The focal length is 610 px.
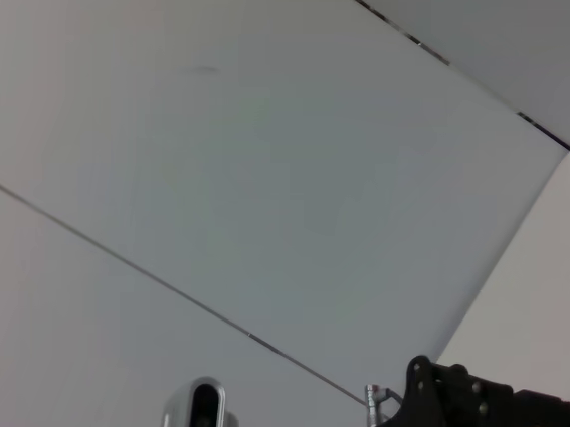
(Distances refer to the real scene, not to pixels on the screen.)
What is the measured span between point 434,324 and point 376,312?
0.077 metres

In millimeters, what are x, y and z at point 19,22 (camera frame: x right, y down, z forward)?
(-272, -196, 627)

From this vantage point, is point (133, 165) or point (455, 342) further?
point (455, 342)

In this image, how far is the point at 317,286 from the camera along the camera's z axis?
0.707 metres

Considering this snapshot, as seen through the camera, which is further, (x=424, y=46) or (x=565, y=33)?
(x=424, y=46)

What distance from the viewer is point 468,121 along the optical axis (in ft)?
2.432

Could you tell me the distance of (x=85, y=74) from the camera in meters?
0.643

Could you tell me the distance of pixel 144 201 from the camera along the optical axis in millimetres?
660

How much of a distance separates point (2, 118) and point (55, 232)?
128 millimetres

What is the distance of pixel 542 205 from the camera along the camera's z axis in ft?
2.526

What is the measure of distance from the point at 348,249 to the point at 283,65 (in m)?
0.224

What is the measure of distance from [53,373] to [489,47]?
58.2cm

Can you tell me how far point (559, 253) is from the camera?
0.677 m

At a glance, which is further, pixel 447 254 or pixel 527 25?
pixel 447 254

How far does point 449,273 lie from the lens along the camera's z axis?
74.4 cm

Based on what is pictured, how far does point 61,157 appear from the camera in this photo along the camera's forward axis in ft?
2.101

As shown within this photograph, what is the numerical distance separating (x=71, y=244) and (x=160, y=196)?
10.5 centimetres

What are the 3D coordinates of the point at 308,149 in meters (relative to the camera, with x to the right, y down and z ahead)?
(0.027, -0.074, 0.698)

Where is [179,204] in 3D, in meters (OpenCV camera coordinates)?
(-0.116, -0.010, 0.668)

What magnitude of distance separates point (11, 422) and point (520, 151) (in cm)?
65.8

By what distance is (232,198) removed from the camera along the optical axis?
2.234ft
